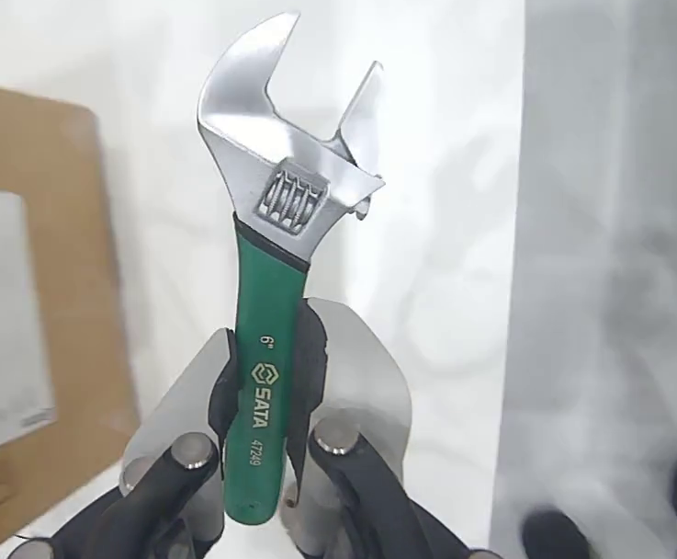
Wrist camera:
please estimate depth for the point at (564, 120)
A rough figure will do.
Roughly 73 cm.
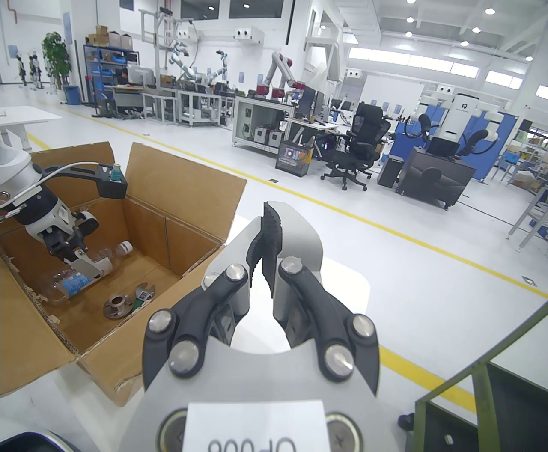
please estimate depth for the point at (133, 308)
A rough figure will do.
Roughly 41 cm.
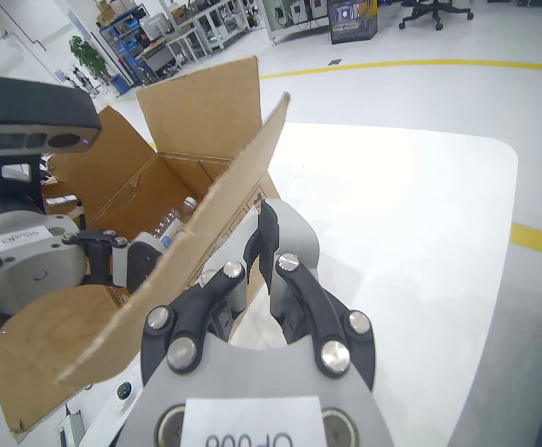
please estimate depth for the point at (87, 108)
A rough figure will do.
Roughly 12 cm.
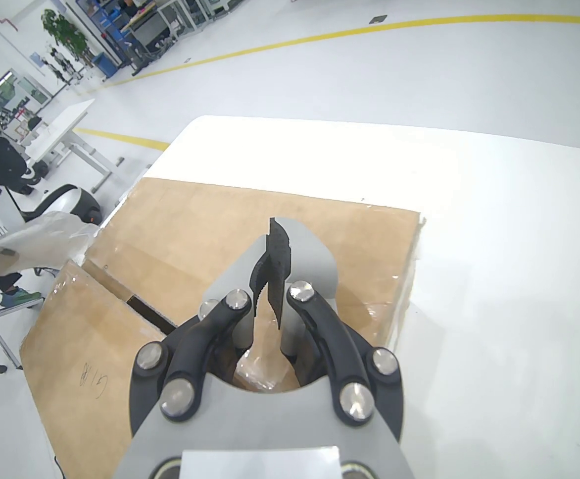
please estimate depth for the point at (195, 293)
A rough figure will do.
Roughly 16 cm.
